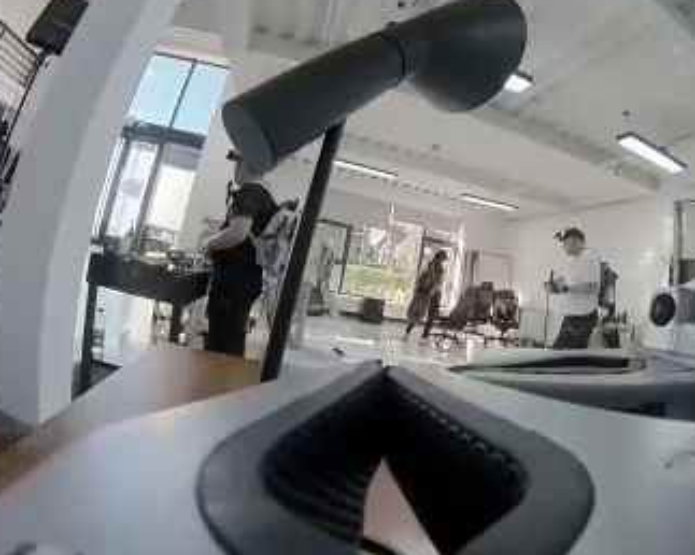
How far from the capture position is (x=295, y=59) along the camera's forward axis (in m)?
2.45

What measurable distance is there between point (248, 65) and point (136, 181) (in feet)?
16.02

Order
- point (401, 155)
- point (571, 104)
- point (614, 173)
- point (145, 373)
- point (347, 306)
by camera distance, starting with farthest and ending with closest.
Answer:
point (347, 306) > point (401, 155) > point (614, 173) > point (571, 104) > point (145, 373)

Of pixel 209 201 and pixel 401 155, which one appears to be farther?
pixel 209 201

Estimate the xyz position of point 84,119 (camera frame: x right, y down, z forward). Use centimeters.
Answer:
(-85.3, -45.5, 81.0)

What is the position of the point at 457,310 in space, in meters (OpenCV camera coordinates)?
(1.909, 0.627, 5.577)

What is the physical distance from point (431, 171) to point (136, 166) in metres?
6.05

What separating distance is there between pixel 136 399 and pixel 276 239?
1.23 meters

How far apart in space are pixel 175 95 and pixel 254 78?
461.4cm

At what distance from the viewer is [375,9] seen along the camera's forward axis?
1893 mm

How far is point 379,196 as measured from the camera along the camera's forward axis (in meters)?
5.30

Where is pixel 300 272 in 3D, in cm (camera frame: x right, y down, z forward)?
(-2.9, -0.3, 20.2)

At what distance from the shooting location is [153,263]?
145.0 cm

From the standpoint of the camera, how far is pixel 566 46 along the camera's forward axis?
5.689 ft

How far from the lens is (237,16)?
1991 mm

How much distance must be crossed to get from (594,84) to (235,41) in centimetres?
326.0

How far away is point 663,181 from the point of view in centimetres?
339.1

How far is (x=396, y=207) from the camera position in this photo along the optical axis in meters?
5.36

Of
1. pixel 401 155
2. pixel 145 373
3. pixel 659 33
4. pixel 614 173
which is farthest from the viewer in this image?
pixel 401 155

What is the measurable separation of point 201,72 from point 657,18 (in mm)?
7984

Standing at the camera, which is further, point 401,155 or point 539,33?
point 401,155

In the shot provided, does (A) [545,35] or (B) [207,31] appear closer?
(A) [545,35]

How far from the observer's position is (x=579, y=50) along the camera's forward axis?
1.73 metres
